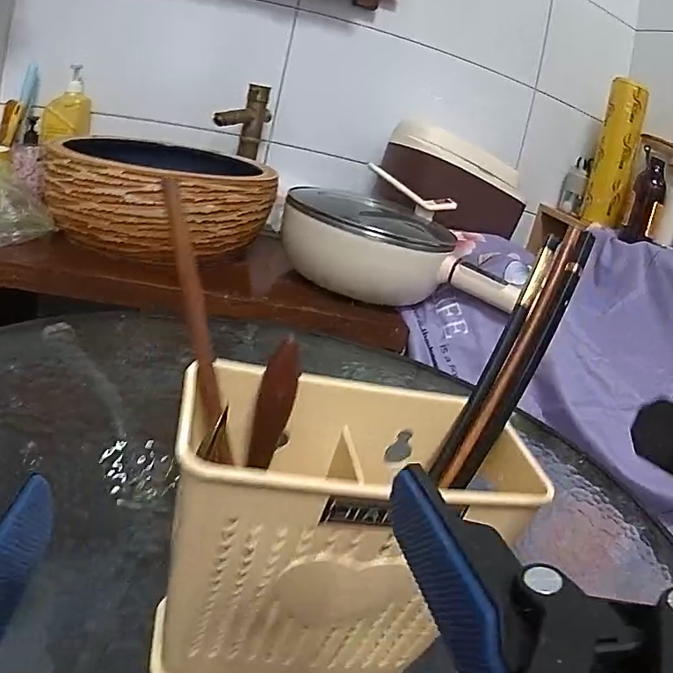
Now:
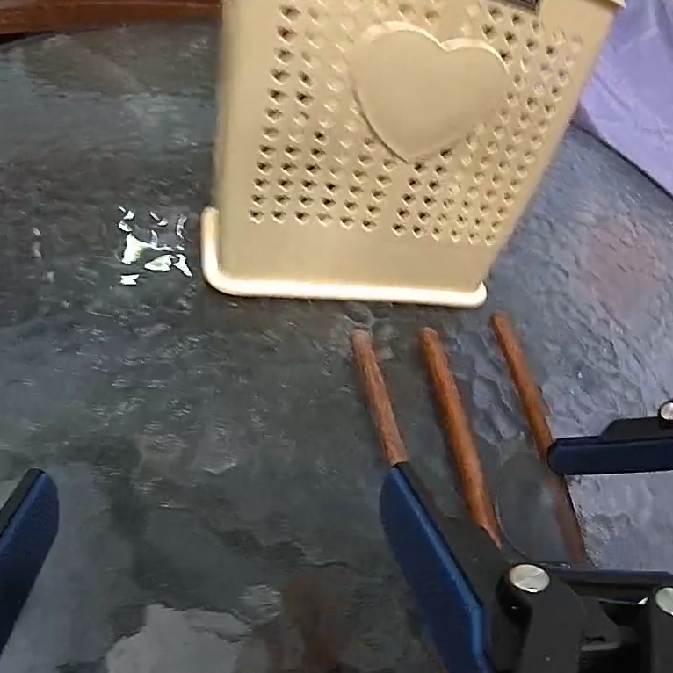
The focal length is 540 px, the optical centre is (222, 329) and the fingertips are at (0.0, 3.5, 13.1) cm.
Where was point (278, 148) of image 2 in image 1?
[211, 621]
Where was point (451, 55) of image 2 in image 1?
[364, 573]
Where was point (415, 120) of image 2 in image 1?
[328, 612]
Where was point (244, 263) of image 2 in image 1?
[182, 671]
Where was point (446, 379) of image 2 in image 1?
out of view
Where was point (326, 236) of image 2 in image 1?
[251, 664]
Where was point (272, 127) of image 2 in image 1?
[207, 611]
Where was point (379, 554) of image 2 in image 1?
out of view
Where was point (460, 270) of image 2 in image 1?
out of view
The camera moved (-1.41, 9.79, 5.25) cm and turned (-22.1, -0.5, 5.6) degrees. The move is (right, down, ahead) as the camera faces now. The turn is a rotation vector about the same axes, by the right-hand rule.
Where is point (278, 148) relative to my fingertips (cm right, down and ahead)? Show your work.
In image 1: (211, 621)
Lens distortion: too large to triangulate
Depth by eye ≈ 17.6 cm
Right of the camera ≈ 1.9 cm
Down from the camera ≈ -6.2 cm
Offset = (right, down, depth) - fingertips = (1.9, -6.2, 17.6) - (0.0, 3.5, 13.1) = (1.9, -9.7, 4.5) cm
Is that point where the fingertips would close? no
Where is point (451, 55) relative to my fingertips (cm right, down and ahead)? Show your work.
In image 1: (364, 573)
Lens distortion: too large to triangulate
Depth by eye ≈ 14.6 cm
Right of the camera ≈ 7.3 cm
Down from the camera ≈ -8.8 cm
Offset = (right, down, depth) - fingertips = (7.3, -8.8, 14.6) - (0.0, 3.5, 13.1) = (7.3, -12.3, 1.5) cm
Is that point where the fingertips would close? no
